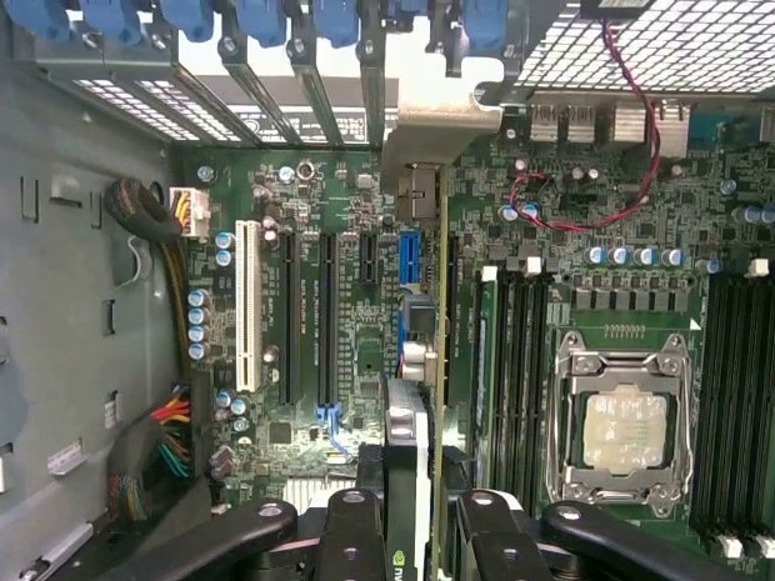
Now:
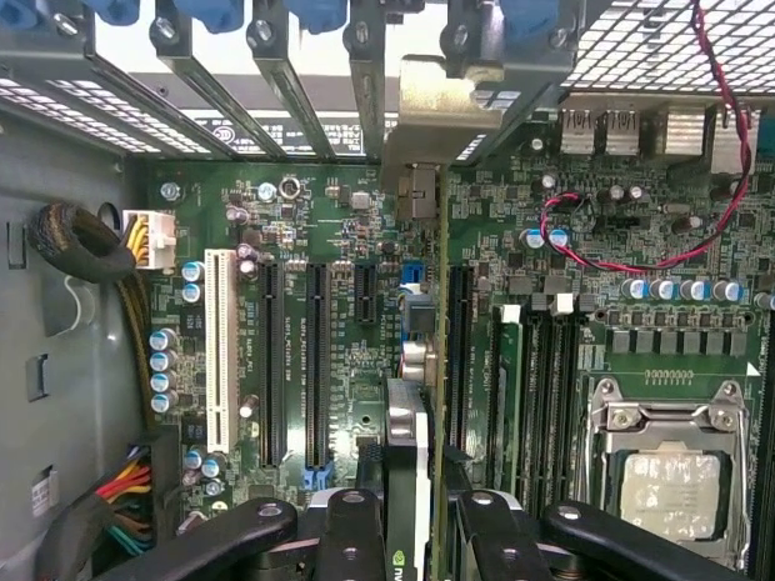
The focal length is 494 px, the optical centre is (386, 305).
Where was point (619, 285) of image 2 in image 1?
[581, 252]
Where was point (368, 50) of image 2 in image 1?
[373, 60]
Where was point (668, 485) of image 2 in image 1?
[623, 421]
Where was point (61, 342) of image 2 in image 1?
[124, 292]
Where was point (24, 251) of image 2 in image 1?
[100, 216]
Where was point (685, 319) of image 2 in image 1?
[637, 281]
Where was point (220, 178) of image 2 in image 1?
[247, 162]
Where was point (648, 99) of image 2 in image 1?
[598, 96]
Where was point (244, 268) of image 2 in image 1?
[268, 236]
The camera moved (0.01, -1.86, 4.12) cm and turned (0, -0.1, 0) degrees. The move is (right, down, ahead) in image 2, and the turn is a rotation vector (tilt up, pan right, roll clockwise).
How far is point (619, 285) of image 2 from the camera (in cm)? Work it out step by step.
Same point in image 1: (581, 252)
Lens distortion: small
Corrected for the turn = (581, 252) rotated by (0, 0.1, 0) degrees = (582, 252)
Shift in x = 582 - 619 = -37 px
Pixels from centre = 582 - 386 = 196 px
Depth = (focal length * move right - pixels from centre * move ahead) / shift = (494 * 0.01 - 196 * 4.12) / (-37) = (4.94 - 807.52) / (-37) = -802.58 / (-37) = 21.7 cm
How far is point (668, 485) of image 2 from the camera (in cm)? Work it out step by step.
Same point in image 1: (623, 421)
Lens distortion: small
Corrected for the turn = (623, 421) rotated by (0, 0.1, 0) degrees = (624, 421)
Shift in y = 421 - 485 = -64 px
Pixels from centre = 421 - 305 = 116 px
Depth = (focal length * move down - pixels from centre * move ahead) / shift = (494 * (-1.86) - 116 * 4.12) / (-64) = (-918.84 - 477.92) / (-64) = -1396.76 / (-64) = 21.8 cm
